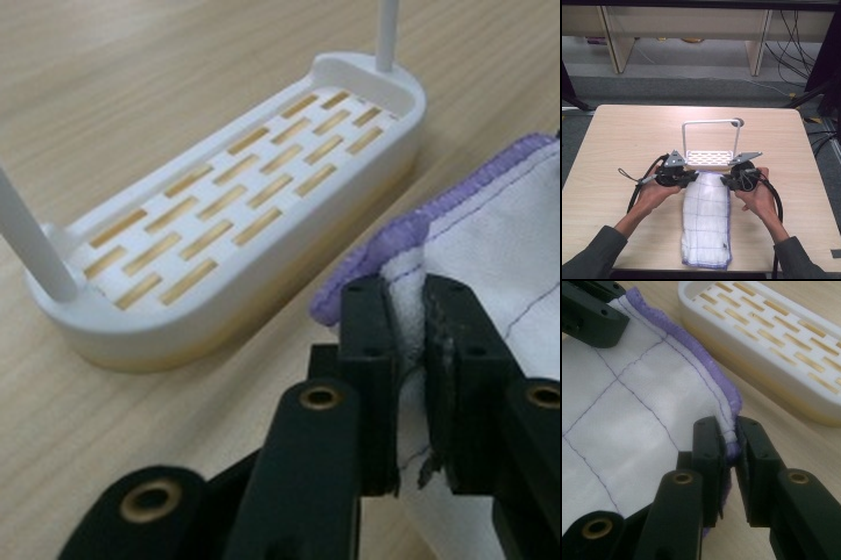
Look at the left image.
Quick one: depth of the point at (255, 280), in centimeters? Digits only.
16.2
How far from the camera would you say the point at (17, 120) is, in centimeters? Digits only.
24.6
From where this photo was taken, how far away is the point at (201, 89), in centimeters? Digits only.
25.5
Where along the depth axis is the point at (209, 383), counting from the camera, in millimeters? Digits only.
160
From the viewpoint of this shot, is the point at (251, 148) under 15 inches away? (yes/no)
yes
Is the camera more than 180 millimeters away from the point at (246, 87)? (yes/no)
yes
